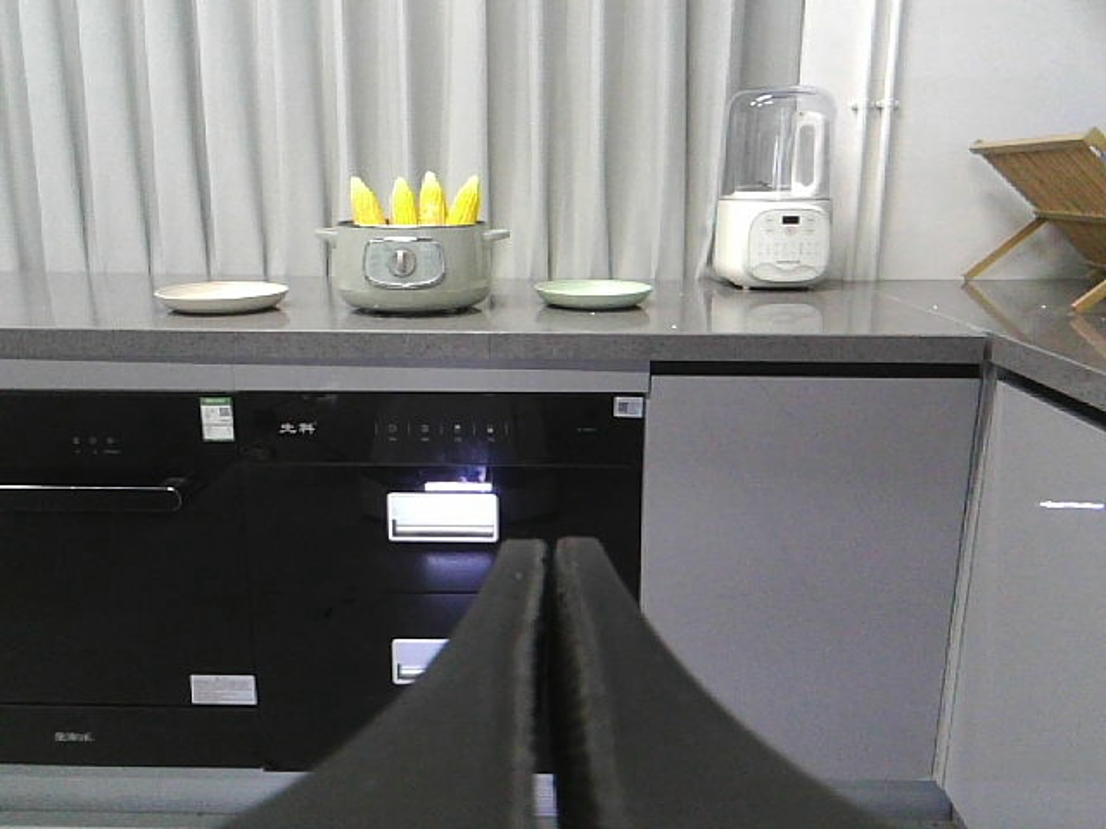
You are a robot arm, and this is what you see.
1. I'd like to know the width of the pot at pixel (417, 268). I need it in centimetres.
12.5 cm
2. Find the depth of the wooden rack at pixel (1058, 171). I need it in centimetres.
146.3 cm
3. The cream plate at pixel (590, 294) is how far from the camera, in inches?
58.2 in
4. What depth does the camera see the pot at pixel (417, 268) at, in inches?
49.6 in
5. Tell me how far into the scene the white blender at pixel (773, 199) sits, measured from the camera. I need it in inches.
61.9 in
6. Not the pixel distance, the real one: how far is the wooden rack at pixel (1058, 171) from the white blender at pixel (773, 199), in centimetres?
46.5 cm
